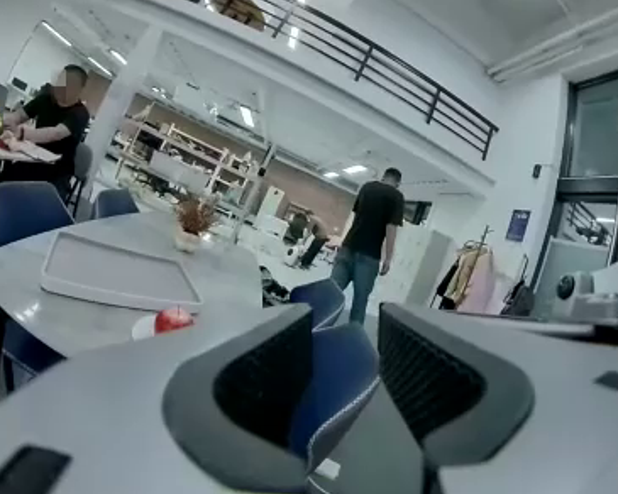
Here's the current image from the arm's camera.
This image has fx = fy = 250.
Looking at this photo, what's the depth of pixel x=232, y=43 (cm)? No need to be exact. Roughly 240 cm.
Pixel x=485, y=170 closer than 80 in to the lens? no
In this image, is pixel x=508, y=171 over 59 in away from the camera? yes
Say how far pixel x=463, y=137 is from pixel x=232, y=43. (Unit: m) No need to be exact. approx 3.59 m
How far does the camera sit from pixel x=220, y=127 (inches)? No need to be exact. 111 in, roughly.
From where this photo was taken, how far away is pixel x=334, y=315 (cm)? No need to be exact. Roughly 102 cm from the viewpoint.
